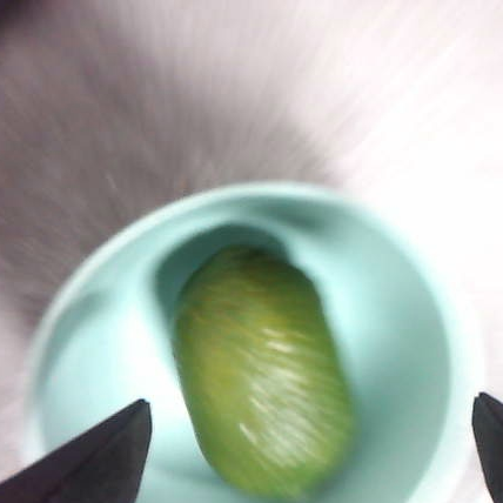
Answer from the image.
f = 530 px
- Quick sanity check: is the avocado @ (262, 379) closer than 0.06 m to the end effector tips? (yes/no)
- Yes.
